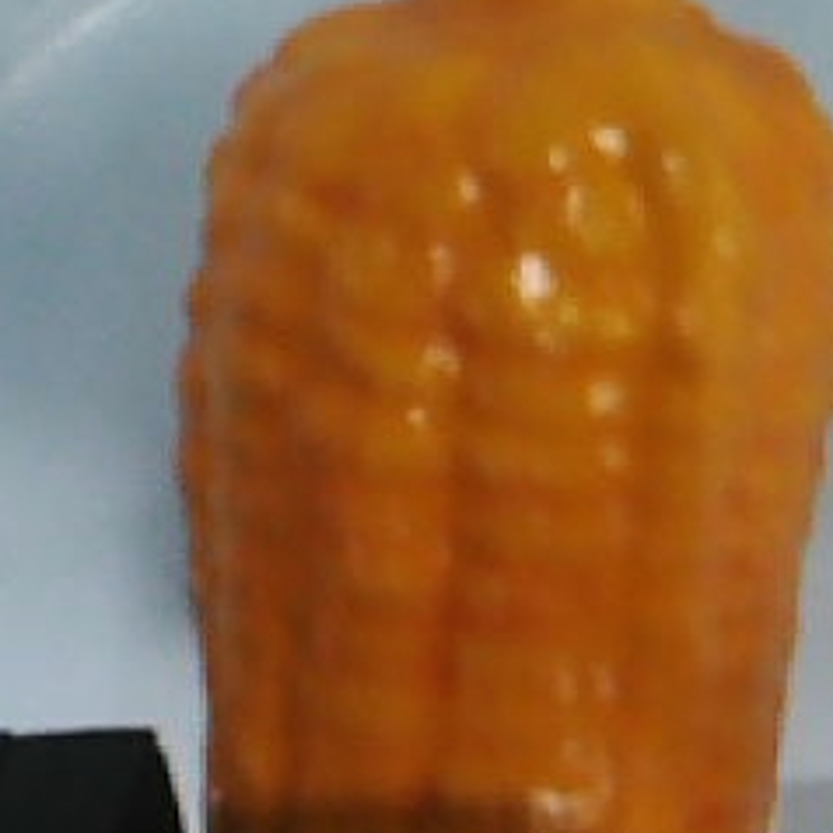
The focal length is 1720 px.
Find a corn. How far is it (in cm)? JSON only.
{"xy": [512, 351], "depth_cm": 9.9}
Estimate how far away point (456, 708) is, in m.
0.104
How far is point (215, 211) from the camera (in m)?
0.110
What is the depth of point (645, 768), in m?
0.106
